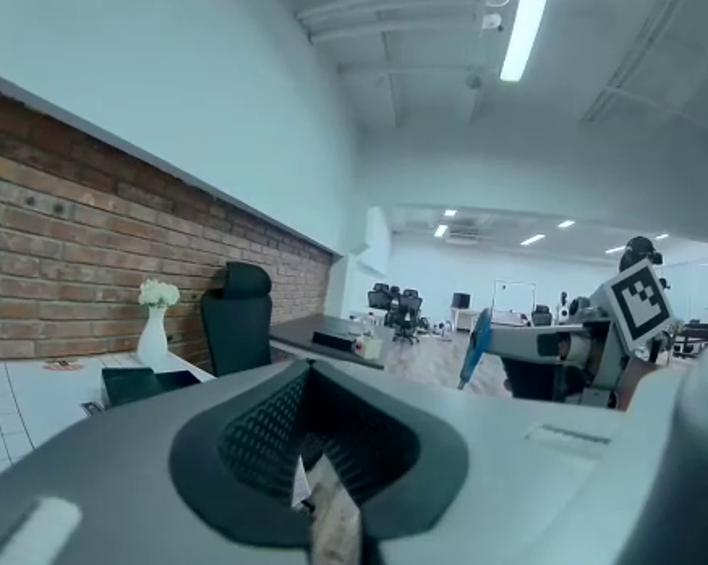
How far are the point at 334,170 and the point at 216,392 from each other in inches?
87.70

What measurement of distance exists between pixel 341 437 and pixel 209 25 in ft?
3.873

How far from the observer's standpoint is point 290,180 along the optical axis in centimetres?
132.8

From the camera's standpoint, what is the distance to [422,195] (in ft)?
8.775

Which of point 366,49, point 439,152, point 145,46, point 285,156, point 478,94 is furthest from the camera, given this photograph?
point 439,152

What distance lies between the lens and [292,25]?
3.113 ft

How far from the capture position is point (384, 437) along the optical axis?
0.077 metres

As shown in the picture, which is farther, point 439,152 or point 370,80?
point 439,152

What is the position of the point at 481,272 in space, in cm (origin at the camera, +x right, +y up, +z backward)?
(364.5, 19.4, -680.4)

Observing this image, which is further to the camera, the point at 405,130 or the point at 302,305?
the point at 405,130

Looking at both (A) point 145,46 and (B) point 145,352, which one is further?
(B) point 145,352

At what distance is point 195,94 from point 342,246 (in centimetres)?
212.5

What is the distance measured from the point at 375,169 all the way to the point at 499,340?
2.912 m

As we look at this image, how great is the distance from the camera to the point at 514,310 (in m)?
6.787

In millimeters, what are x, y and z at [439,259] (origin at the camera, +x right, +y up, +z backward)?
(2446, 600, -6928)

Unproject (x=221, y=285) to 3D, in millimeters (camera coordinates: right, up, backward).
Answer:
(-644, -32, -1091)

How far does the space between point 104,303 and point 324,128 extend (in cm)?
182.0

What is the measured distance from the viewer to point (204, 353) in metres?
1.051

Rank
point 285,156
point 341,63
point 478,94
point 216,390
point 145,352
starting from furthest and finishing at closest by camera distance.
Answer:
point 478,94 > point 341,63 > point 285,156 > point 145,352 > point 216,390

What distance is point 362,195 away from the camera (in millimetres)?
2766

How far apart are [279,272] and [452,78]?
2.510 meters

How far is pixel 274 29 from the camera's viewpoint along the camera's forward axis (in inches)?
32.42

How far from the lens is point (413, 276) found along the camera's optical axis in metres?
7.036
